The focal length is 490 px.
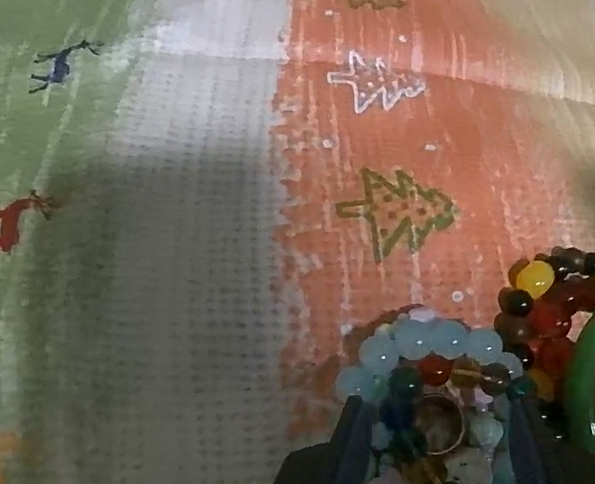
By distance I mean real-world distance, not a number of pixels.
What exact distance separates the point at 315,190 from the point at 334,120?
3.5 cm

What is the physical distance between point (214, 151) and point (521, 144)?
126 mm

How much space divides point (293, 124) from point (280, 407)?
105mm

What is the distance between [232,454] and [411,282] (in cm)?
7.9

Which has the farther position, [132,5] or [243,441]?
[132,5]

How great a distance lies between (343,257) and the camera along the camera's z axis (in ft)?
0.522

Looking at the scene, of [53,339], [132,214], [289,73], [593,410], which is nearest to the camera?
[593,410]

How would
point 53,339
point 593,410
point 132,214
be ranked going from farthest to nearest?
1. point 132,214
2. point 53,339
3. point 593,410

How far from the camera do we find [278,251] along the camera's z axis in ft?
0.520

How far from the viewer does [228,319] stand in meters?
0.146

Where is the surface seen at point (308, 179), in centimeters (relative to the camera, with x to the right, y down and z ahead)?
(0.4, -2.2, 17.4)

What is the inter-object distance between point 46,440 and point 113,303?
0.153 ft

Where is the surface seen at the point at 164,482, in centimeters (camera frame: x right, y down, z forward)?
(-4.0, 6.3, 12.1)

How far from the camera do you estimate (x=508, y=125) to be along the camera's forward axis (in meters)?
0.197

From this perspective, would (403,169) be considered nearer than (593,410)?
No

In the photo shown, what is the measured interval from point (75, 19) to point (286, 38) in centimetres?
11.1

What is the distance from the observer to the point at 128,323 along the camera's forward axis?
14.3 cm

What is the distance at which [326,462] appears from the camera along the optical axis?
84 mm

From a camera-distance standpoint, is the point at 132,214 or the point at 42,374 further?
the point at 132,214

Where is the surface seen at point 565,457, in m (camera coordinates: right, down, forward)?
(0.048, 0.040, 0.075)

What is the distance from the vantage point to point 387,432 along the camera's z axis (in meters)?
0.123

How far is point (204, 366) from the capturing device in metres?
0.139

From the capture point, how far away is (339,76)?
7.92 inches
